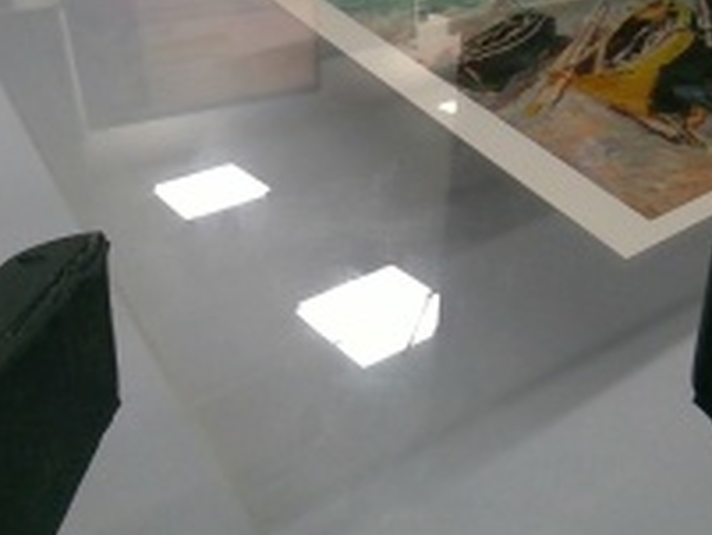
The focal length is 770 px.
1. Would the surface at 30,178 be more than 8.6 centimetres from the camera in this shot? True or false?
true
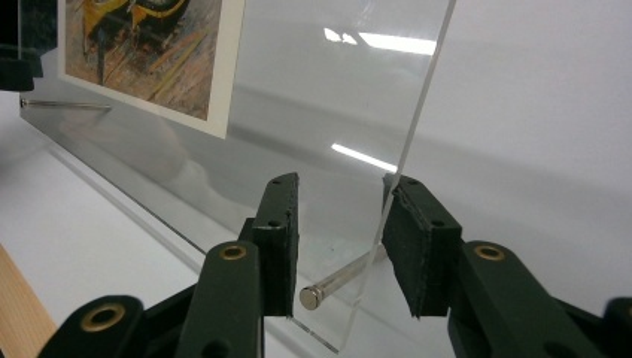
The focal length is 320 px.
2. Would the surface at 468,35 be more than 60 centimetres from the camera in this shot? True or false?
false
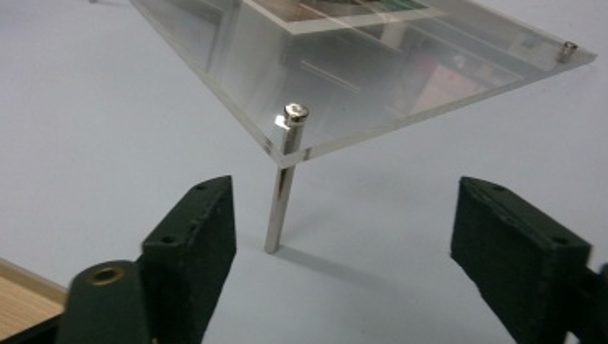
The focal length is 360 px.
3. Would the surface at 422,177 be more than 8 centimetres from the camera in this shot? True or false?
true
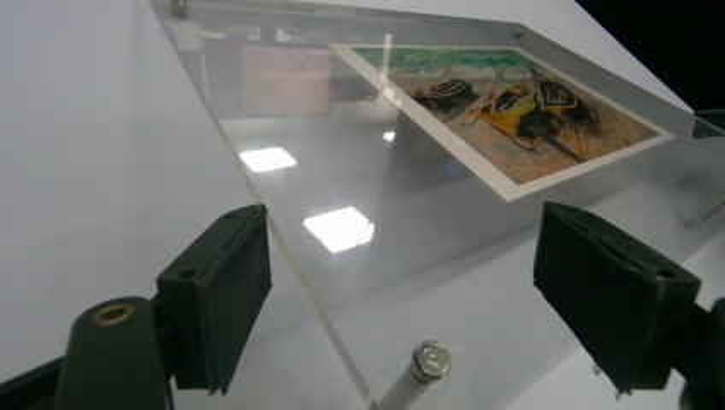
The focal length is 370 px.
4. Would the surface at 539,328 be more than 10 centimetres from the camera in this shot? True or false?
true
